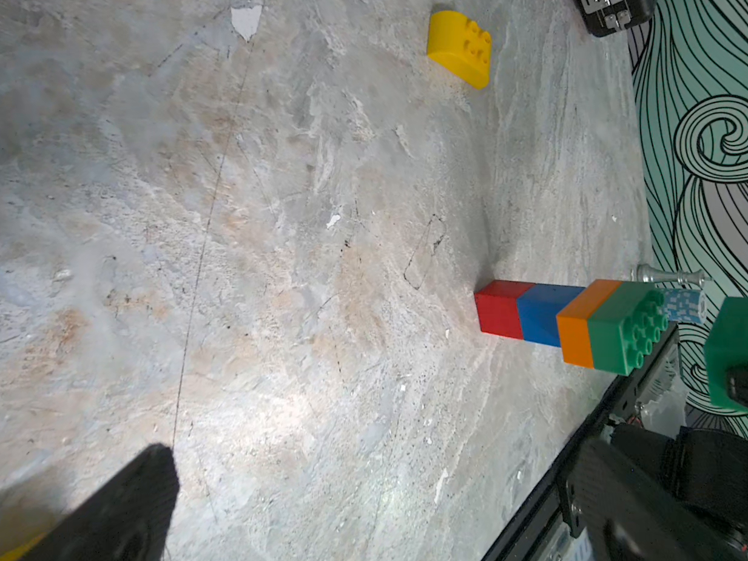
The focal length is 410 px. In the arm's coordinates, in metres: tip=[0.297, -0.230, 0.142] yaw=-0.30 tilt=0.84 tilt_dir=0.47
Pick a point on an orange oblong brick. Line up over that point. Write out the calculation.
Orange oblong brick: pixel (575, 316)
Where the gripper would land: (204, 352)
Offset right in the image ~ 0.200 m
Offset up in the image ~ 0.009 m
Image right, in the arm's axes = (cos(yaw), sin(yaw)) = (cos(-0.30), sin(-0.30)) = (0.955, -0.296)
Image up, in the arm's axes = (-sin(yaw), cos(yaw)) = (0.296, 0.955)
Move = offset right * image right + offset up * image up = 0.200 * (0.955, -0.296) + 0.009 * (0.296, 0.955) = (0.194, -0.051) m
Goal = tip + move = (0.297, -0.230) + (0.194, -0.051) = (0.491, -0.281) m
Length of the move = sqrt(0.194**2 + (-0.051)**2) = 0.201 m
Lined up before moving (within 0.02 m)? 0.201 >= 0.02, so no
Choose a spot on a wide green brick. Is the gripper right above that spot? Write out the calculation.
Wide green brick: pixel (628, 323)
Where the gripper would land: (204, 352)
Offset right in the image ~ 0.210 m
Offset up in the image ~ 0.006 m
Image right, in the arm's axes = (cos(yaw), sin(yaw)) = (cos(-0.30), sin(-0.30)) = (0.955, -0.296)
Image up, in the arm's axes = (-sin(yaw), cos(yaw)) = (0.296, 0.955)
Move = offset right * image right + offset up * image up = 0.210 * (0.955, -0.296) + 0.006 * (0.296, 0.955) = (0.202, -0.056) m
Goal = tip + move = (0.297, -0.230) + (0.202, -0.056) = (0.499, -0.286) m
Length of the move = sqrt(0.202**2 + (-0.056)**2) = 0.210 m
Lined up (within 0.02 m)? 0.210 >= 0.02, so no
